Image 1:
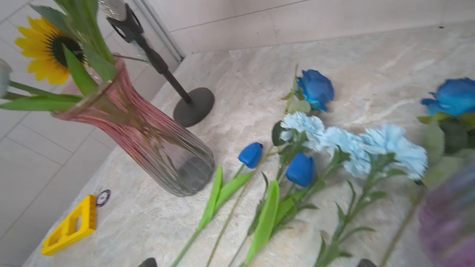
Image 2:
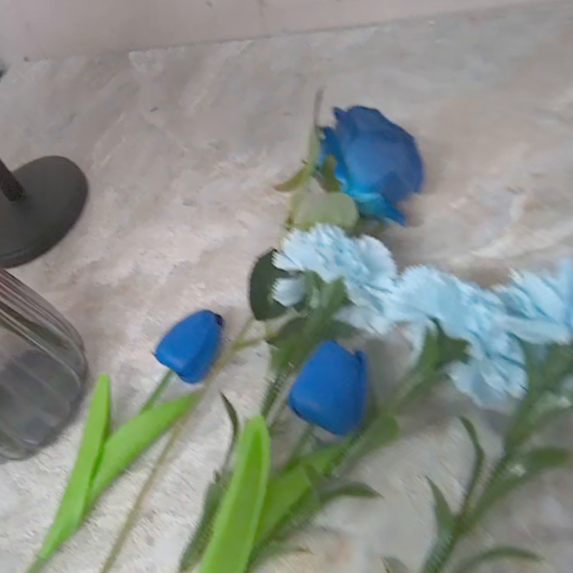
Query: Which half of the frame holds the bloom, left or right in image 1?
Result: Right.
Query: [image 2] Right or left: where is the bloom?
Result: Right.
